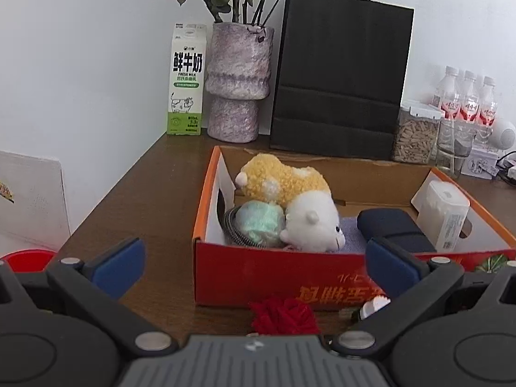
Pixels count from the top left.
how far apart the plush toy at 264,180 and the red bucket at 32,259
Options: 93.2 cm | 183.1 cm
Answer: 93.2 cm
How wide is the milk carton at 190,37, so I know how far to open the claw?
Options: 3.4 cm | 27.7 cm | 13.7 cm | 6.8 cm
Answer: 6.8 cm
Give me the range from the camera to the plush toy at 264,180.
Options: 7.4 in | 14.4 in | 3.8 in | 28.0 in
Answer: 14.4 in
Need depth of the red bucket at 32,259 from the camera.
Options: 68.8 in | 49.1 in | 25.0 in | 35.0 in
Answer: 35.0 in
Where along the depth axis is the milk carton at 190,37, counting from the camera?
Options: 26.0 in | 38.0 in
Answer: 26.0 in
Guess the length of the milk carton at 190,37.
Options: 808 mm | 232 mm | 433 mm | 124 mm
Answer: 232 mm
